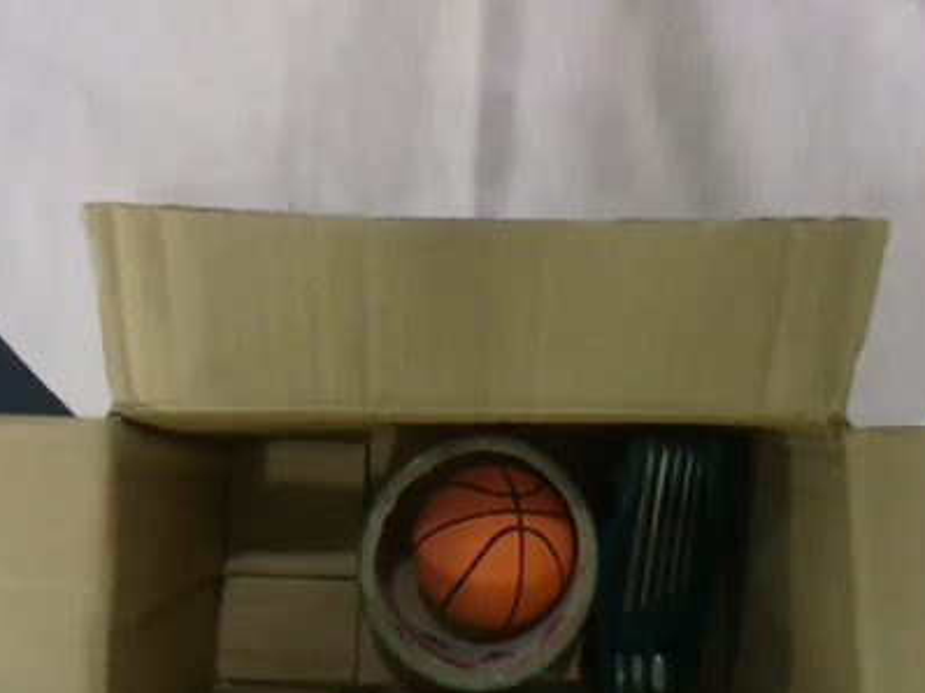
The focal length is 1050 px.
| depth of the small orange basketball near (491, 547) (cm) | 36.5 |
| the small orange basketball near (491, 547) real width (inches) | 2.4 |
